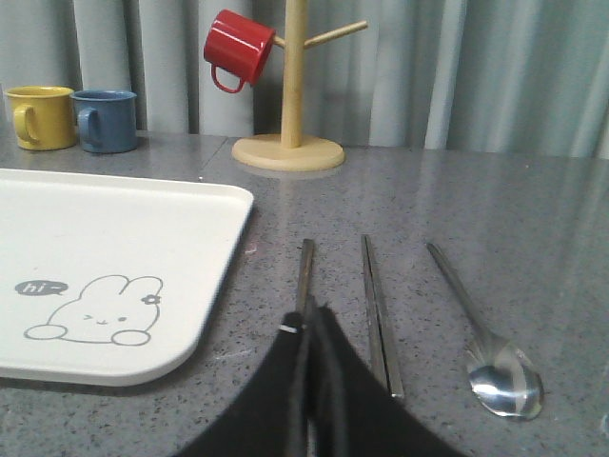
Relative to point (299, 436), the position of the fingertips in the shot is higher.
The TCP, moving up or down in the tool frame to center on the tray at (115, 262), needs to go 7.5 centimetres down.
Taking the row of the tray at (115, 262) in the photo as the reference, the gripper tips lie below it.
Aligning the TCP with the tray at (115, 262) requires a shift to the left.
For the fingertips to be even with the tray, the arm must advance 20.1 centimetres.
